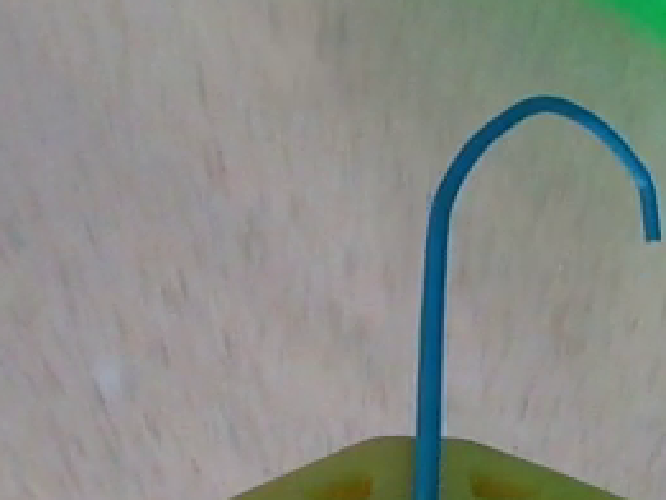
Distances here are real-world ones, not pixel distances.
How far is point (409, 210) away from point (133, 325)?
0.336 feet

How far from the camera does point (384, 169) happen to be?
0.362 m

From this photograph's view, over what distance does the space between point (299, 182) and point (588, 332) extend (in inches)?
4.48

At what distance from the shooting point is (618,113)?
362mm

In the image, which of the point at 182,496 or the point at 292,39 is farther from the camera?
the point at 292,39

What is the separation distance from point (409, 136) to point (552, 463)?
12.3 centimetres

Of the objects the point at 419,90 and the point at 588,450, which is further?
the point at 419,90

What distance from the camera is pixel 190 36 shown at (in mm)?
383

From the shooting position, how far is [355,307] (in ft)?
1.141

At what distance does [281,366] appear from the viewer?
13.53 inches

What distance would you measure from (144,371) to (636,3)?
21.3 cm

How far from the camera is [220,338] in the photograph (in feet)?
1.142

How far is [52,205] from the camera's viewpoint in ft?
1.201

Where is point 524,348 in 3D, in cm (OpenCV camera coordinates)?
(6.5, 3.2, 34.0)

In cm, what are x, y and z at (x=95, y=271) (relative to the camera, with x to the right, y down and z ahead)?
(-8.2, 0.6, 35.7)

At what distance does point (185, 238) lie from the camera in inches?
14.13

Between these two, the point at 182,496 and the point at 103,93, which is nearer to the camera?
the point at 182,496

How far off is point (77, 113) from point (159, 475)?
0.135 meters

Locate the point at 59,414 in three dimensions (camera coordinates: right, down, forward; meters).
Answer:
(-0.089, 0.053, 0.344)

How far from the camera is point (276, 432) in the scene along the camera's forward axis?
0.338 meters

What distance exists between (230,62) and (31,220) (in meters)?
0.092
